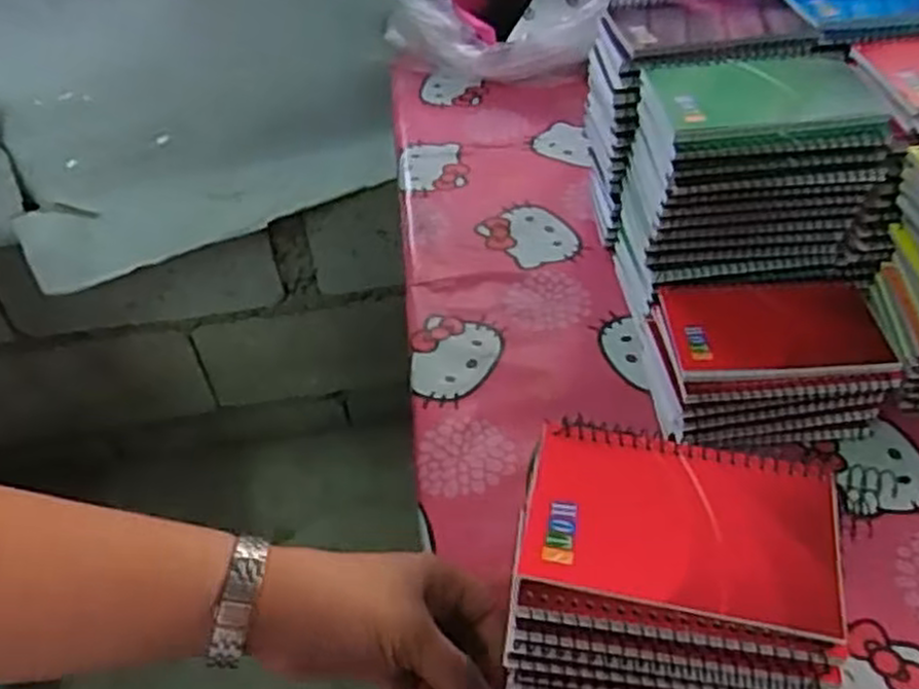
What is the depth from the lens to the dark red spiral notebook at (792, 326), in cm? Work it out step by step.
Edge pixels: (666, 340), (882, 334)
Actual size across the view ≈ 14.0 cm
Apparent size = √((882 - 666)² + (340 - 334)²) = 216 px
Focal length ≈ 790 px
Depth = focal length · actual size / apparent size = 790 · 14.0 / 216 = 51.2 cm
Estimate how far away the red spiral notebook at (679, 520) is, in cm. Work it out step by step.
Edge pixels: (526, 493), (840, 558)
Actual size across the view ≈ 14.1 cm
Apparent size = √((840 - 526)² + (558 - 493)²) = 321 px
Depth = focal length · actual size / apparent size = 790 · 14.1 / 321 = 34.7 cm
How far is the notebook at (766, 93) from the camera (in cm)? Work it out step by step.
Edge pixels: (641, 105), (873, 88)
Actual size across the view ≈ 14.8 cm
Apparent size = √((873 - 641)² + (105 - 88)²) = 233 px
Depth = focal length · actual size / apparent size = 790 · 14.8 / 233 = 50.2 cm
